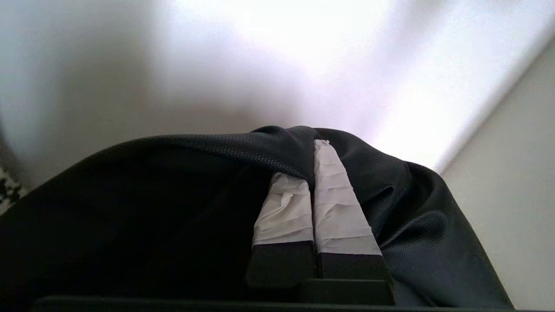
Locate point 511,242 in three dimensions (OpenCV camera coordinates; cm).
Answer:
(37.4, 13.3, 45.0)

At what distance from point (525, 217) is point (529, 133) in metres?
0.13

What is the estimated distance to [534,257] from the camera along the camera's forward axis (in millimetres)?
421

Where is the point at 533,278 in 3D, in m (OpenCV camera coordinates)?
(0.381, 0.178, 0.420)

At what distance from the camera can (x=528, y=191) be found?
425mm

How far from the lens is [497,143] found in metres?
0.43

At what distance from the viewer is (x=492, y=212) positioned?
0.47m

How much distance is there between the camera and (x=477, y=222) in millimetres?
497

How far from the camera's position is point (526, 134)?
1.326 feet

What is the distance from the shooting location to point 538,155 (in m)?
0.40

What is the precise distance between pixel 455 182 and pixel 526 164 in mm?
105

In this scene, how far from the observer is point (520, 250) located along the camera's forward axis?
17.20 inches

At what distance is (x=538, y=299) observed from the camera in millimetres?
414

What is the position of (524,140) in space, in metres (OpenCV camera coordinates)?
(0.359, -0.029, 0.409)
